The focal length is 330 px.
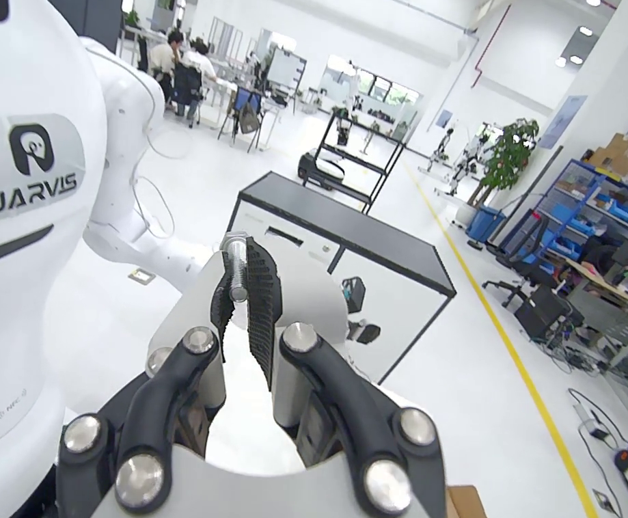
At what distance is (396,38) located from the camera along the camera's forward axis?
619.9 centimetres

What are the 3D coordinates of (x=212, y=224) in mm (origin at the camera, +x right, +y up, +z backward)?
(-809, 263, -2483)

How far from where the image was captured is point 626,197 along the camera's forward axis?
4.056 m

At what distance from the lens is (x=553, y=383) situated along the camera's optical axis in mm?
2798

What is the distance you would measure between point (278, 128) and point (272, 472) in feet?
18.566

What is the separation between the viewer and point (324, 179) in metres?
4.094

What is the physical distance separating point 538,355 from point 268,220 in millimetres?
3106

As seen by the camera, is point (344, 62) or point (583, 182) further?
point (344, 62)

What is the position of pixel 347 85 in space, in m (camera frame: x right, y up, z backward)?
(0.601, 3.342, -6.450)

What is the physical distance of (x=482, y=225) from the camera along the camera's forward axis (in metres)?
5.215

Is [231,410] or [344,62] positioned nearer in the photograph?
[231,410]

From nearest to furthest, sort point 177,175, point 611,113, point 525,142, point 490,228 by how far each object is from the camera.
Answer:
1. point 177,175
2. point 611,113
3. point 525,142
4. point 490,228

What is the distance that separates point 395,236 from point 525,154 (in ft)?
14.663

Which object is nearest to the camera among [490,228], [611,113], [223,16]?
[611,113]

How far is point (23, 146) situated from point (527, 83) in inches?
304.66

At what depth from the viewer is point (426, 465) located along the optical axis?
6.8 centimetres

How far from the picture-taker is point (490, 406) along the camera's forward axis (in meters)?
2.190

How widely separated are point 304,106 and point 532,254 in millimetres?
4429

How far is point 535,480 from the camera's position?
1.814m

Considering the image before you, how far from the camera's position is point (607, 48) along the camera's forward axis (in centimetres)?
391.5

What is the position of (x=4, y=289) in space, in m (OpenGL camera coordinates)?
(-0.250, -0.025, -0.232)

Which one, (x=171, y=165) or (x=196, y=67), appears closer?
(x=171, y=165)

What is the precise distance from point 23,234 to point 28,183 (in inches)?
1.65
